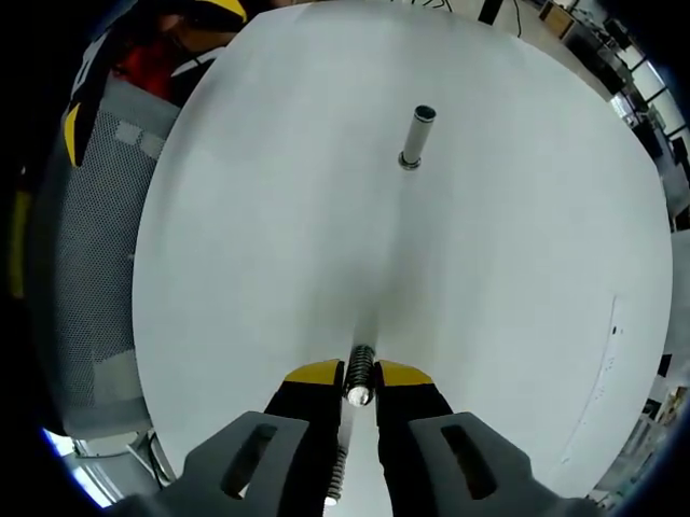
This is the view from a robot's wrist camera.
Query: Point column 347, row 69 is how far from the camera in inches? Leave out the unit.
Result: 6.5
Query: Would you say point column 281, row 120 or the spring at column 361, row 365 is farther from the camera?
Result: point column 281, row 120
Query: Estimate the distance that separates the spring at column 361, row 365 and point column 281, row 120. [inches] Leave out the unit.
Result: 7.8
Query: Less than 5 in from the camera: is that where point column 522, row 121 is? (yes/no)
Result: No.
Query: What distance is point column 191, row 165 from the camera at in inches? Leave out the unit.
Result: 6.5
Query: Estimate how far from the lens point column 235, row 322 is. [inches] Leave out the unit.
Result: 6.0
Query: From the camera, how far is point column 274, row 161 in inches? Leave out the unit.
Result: 6.3
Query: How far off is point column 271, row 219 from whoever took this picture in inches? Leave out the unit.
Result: 6.2
